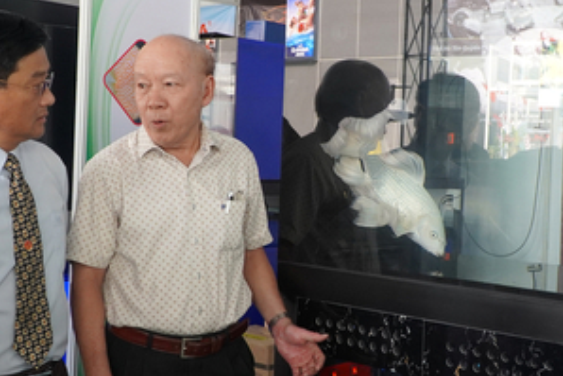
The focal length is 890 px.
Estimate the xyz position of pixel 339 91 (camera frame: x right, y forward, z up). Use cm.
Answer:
(15, 225, 24)

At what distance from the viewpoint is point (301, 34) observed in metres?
2.33

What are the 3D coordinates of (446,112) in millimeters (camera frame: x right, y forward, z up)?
(391, 2087, 179)

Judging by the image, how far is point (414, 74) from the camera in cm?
214

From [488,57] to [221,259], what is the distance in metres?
0.84

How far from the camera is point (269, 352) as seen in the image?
3.72 m

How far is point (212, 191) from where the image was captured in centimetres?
235

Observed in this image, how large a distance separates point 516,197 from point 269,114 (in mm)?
1920

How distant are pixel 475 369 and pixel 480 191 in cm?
41

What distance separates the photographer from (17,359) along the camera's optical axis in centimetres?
202

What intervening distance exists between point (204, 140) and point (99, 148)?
2.86 ft

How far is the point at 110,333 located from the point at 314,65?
87 centimetres

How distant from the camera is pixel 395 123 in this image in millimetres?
2157

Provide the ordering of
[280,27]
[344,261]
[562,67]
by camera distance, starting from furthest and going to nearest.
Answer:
1. [280,27]
2. [344,261]
3. [562,67]

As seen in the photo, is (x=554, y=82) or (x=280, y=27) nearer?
(x=554, y=82)

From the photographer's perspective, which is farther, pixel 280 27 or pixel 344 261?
pixel 280 27

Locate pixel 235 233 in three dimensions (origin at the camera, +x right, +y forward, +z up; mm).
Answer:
(-120, 2354, -119)

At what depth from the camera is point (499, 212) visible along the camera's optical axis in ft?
6.63

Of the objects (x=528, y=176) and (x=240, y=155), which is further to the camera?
(x=240, y=155)

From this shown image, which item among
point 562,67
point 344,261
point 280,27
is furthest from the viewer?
point 280,27

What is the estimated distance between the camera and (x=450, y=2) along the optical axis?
6.85 feet

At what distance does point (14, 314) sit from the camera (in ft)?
6.61

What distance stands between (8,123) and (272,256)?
2002 mm
